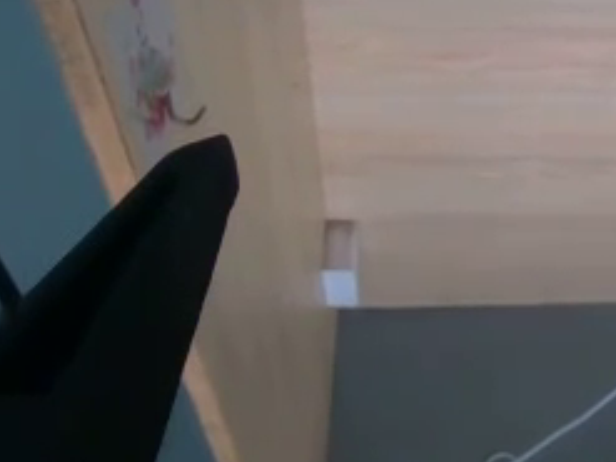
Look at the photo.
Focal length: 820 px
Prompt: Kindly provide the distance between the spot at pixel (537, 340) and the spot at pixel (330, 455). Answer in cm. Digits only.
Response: 33

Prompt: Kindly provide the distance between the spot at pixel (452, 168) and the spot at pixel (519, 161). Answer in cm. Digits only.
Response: 8

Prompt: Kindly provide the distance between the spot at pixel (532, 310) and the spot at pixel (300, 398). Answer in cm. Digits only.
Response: 50

